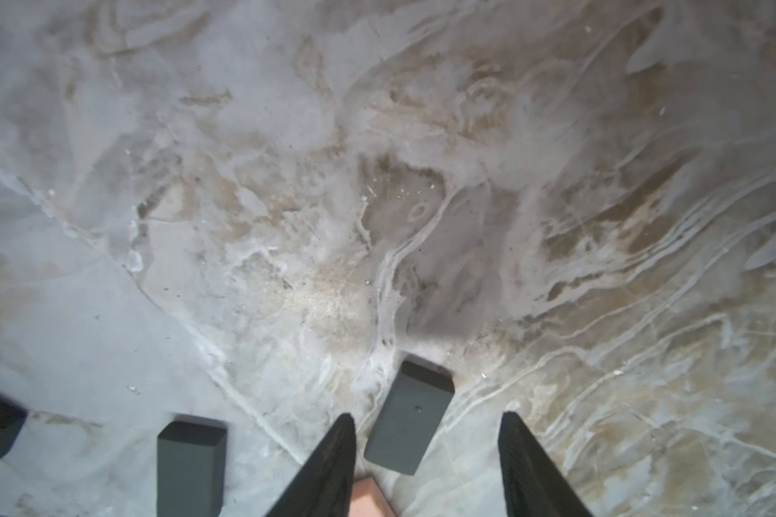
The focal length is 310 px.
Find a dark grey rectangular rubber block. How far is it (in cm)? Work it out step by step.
Location: (422, 390)
Edges: (386, 468), (431, 370)
Apparent size = √((431 - 386)² + (468 - 370)²) = 108 px
Real size ≈ 4.6 cm
Depth = focal length × real size / apparent size = 310 × 4.6 / 108 = 13.2 cm
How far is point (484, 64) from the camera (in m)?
0.109
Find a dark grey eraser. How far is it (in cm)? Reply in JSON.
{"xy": [191, 445], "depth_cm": 13.0}
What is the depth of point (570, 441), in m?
0.147
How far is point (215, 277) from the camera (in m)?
0.124
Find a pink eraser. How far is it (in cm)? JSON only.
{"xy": [370, 509], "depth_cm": 14.1}
